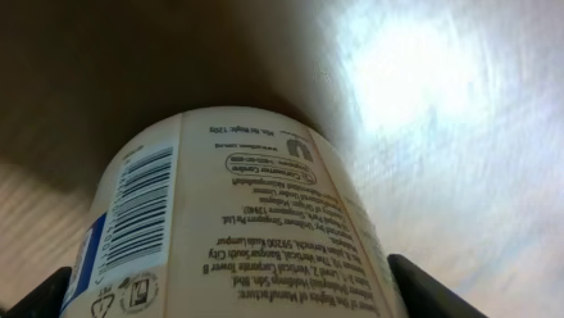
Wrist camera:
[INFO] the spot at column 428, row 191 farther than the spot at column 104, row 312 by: 0.066 meters
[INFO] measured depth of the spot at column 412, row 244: 0.140 meters
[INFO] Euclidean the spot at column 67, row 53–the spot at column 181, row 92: 0.026 meters
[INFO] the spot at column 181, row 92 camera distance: 0.093 meters
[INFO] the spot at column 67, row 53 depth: 0.083 meters
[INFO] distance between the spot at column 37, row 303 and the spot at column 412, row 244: 0.110 meters
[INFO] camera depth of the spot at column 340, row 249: 0.073 meters
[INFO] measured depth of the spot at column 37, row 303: 0.069 meters
